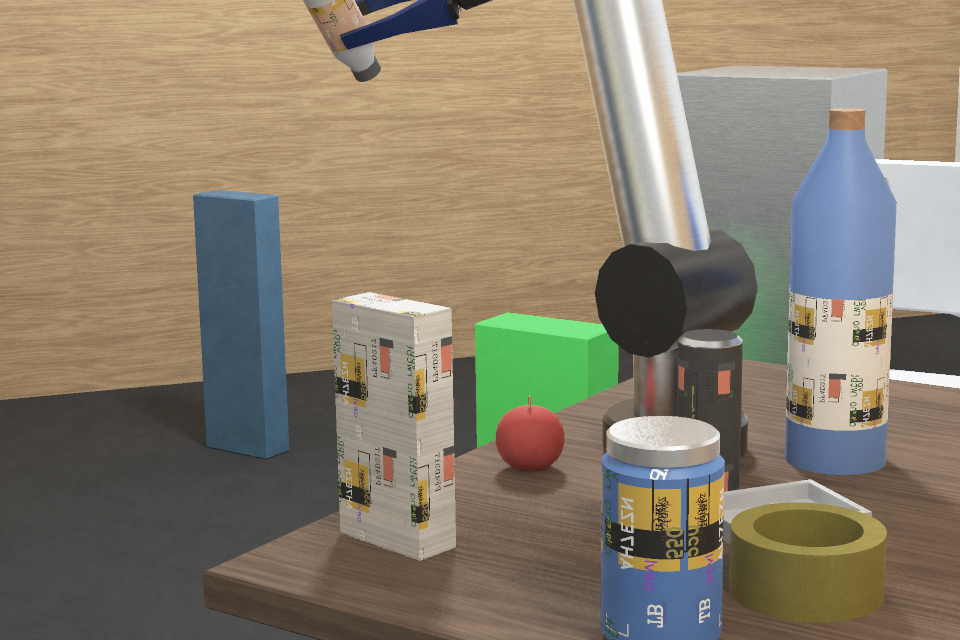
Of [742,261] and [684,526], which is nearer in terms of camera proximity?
[684,526]

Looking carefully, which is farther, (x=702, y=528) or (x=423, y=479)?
(x=423, y=479)

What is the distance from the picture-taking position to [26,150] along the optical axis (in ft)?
14.63

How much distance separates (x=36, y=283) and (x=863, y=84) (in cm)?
237.5

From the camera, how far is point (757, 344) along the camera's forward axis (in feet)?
12.45

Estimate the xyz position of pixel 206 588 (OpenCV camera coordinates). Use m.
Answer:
(-0.203, 0.199, 1.170)

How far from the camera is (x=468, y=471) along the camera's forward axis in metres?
1.39

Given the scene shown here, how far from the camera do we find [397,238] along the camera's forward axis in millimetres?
4847

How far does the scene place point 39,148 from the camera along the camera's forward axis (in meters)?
4.47

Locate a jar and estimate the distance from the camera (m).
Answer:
[662,530], 0.984 m

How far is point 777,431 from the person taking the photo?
149.6 centimetres

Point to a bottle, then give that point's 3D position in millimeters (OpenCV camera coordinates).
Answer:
[840, 307], at (305, -11, 1334)

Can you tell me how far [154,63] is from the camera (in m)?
4.52

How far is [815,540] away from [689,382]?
0.20 metres

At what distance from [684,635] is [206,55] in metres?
3.80

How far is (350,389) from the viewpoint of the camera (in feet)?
3.95

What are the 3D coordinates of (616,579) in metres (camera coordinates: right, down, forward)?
(0.087, 0.166, 1.007)

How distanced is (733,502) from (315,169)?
11.718 feet
